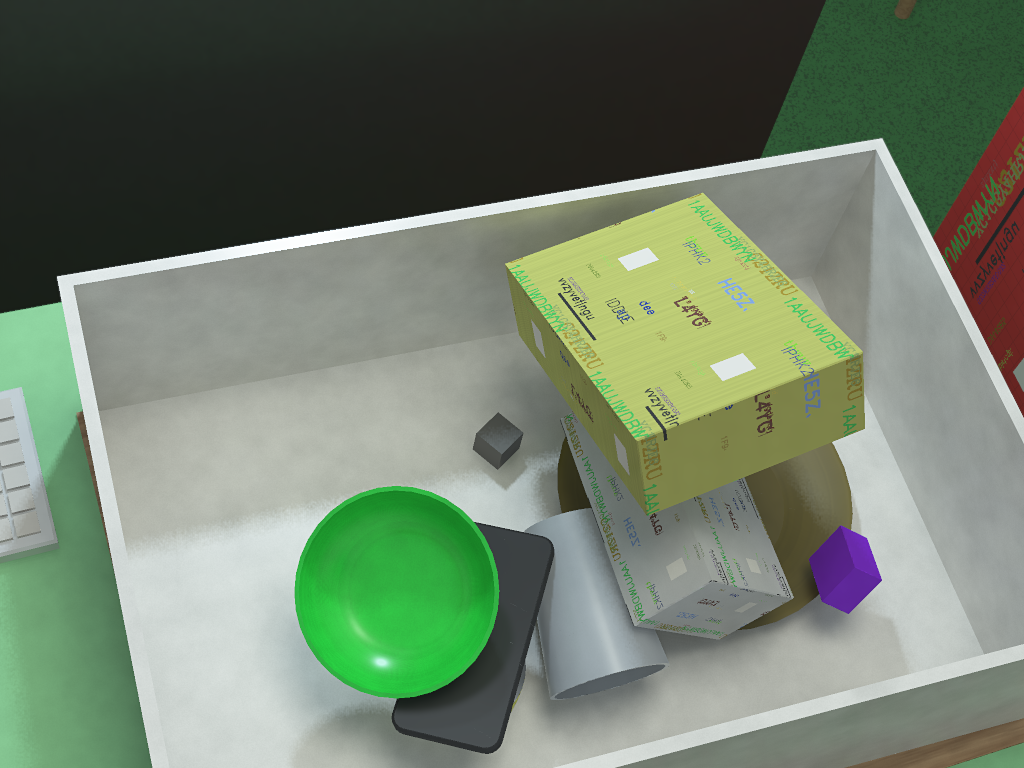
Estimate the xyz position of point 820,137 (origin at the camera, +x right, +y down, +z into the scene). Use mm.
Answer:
(514, -410, 2669)

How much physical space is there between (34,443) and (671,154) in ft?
2.394

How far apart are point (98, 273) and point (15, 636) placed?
25.8 centimetres

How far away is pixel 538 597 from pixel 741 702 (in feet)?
0.598

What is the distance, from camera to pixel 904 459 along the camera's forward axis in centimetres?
123.2

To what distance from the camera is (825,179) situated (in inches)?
47.22

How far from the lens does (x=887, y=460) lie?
4.087 feet

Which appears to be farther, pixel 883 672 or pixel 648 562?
pixel 883 672

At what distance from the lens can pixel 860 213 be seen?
1.225 meters

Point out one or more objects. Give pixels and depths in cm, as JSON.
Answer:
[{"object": "bowl", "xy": [396, 592], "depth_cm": 105.1}, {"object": "cup", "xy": [588, 615], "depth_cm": 105.8}]

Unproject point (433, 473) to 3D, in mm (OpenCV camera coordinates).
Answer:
(-58, 66, 1190)

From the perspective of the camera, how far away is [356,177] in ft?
4.844

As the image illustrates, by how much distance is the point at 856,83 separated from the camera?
2.742m

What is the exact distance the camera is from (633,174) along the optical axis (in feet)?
5.302

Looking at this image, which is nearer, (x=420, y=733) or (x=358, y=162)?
(x=420, y=733)

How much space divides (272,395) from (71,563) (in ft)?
0.631

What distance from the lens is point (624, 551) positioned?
3.506 ft

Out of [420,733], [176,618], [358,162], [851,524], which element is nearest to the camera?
[420,733]
